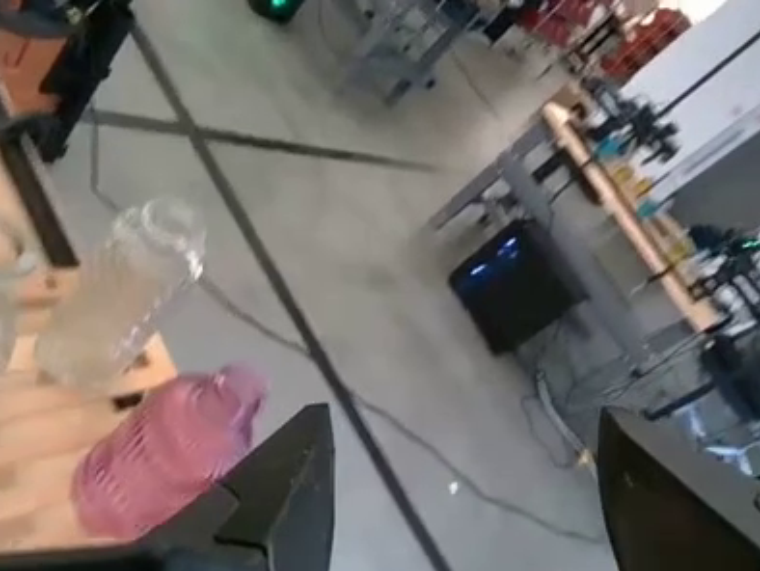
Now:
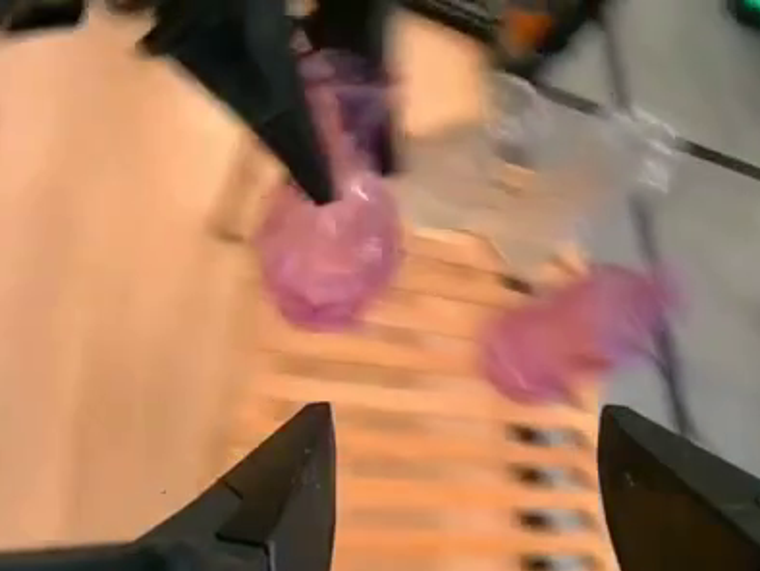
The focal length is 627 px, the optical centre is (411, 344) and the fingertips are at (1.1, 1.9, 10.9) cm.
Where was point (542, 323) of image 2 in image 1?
[143, 444]
